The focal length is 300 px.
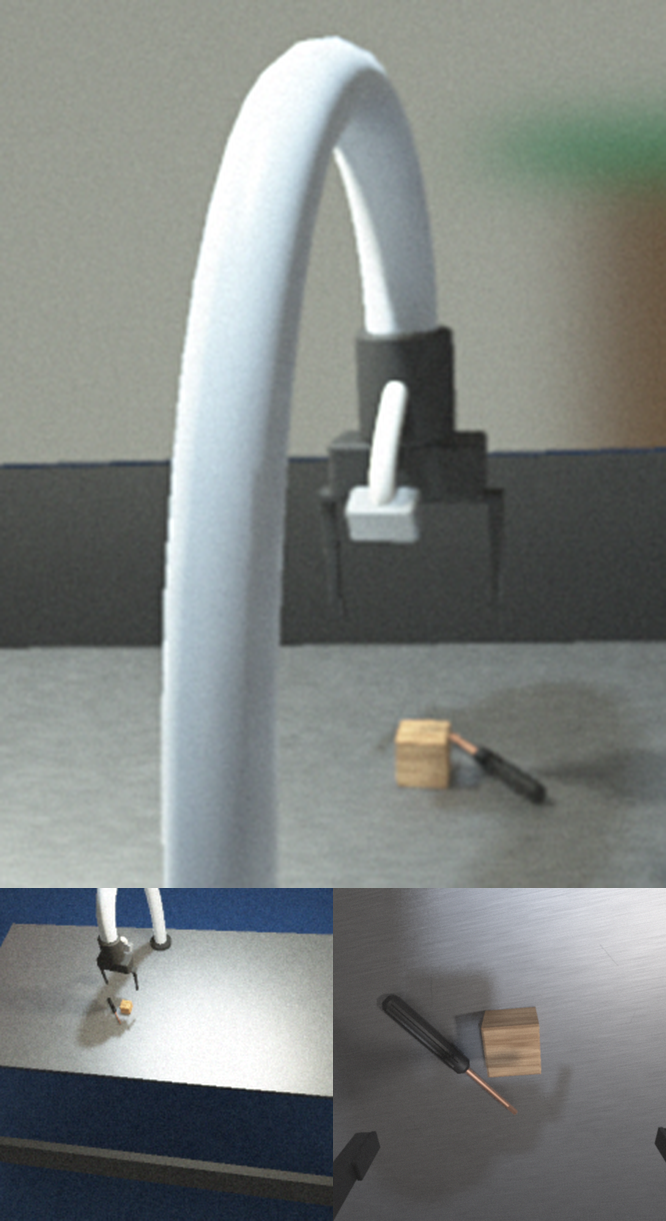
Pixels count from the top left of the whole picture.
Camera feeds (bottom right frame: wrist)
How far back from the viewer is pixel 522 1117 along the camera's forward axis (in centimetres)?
26.1

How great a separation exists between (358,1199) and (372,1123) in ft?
0.352

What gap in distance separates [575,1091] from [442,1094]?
4.34 inches

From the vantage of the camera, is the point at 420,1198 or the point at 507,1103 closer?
the point at 507,1103

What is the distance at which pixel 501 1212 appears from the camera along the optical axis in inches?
12.60

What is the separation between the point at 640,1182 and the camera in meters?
0.292

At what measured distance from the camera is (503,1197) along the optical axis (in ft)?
1.015

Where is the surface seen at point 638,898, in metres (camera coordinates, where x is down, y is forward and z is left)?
(-0.095, 0.181, -0.084)

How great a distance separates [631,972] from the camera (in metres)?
0.201

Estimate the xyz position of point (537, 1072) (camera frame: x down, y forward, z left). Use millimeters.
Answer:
(12, 199, -25)

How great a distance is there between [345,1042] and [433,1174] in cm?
15.0

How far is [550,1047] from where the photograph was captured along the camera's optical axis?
0.752 feet

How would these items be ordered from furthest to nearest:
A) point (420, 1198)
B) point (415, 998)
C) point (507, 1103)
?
point (420, 1198) → point (507, 1103) → point (415, 998)

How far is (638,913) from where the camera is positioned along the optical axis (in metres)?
0.185

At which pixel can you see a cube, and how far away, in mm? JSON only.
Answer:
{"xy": [511, 1042], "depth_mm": 189}

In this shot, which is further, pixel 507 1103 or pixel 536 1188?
pixel 536 1188

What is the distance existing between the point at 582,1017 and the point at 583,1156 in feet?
0.449

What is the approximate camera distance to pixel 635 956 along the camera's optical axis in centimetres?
19.6

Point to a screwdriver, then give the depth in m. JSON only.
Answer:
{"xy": [435, 1042], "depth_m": 0.216}
